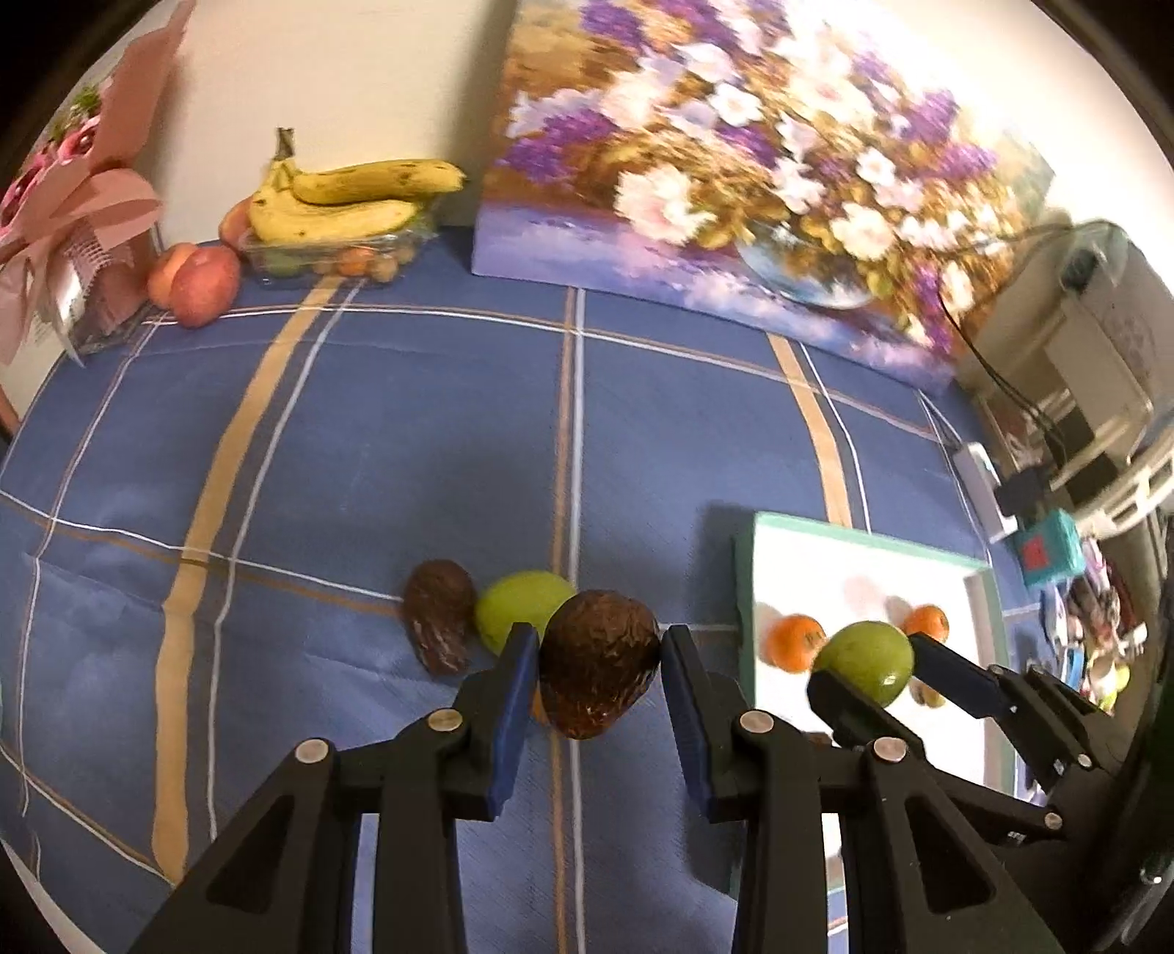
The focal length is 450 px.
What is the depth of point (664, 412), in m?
0.315
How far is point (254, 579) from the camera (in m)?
0.199
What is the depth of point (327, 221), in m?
0.268
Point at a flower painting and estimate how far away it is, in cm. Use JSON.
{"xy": [784, 166], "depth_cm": 27.4}
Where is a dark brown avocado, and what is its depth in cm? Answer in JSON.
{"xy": [438, 594], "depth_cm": 19.9}
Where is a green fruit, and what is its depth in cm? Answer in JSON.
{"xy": [532, 594], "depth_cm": 20.5}
